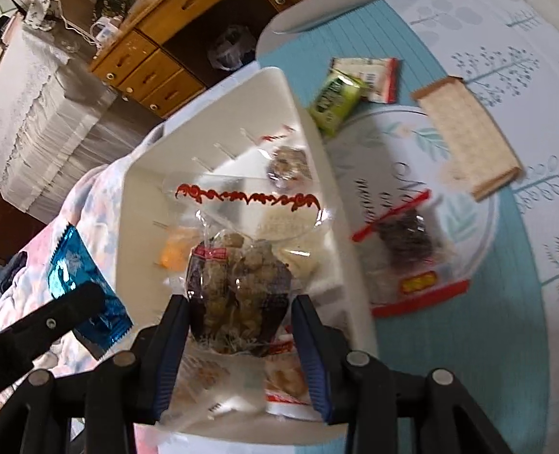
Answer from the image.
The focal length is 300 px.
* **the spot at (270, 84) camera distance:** 28.1 cm
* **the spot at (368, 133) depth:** 28.9 cm
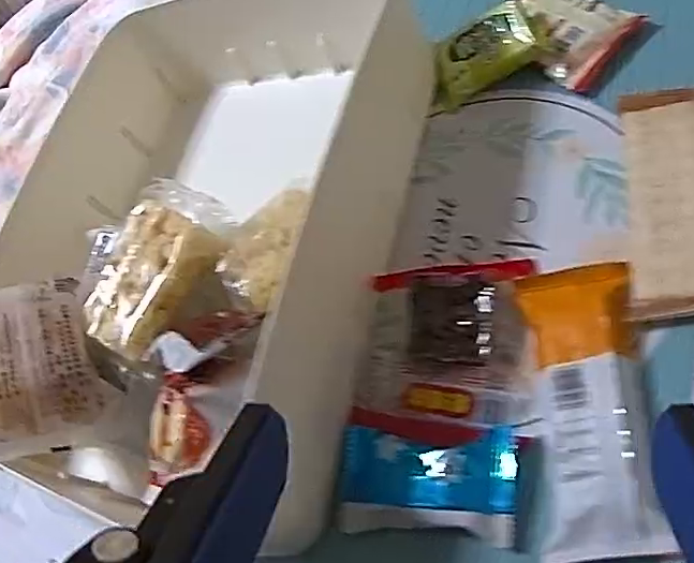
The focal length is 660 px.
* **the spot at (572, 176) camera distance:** 32.0 cm
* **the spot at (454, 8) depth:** 41.9 cm
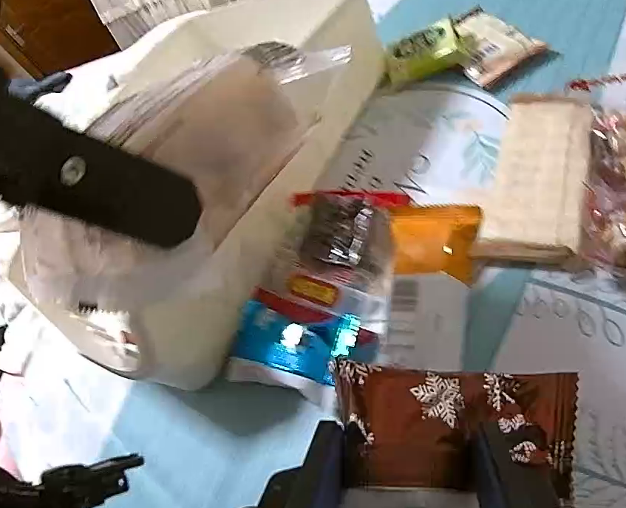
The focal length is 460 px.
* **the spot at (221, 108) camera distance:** 12.7 cm
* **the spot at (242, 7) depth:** 38.8 cm
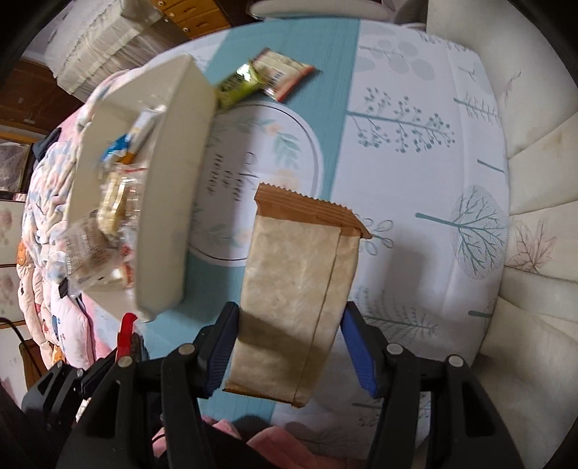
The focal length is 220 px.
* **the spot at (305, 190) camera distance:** 19.9 cm
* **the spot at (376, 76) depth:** 17.6 cm
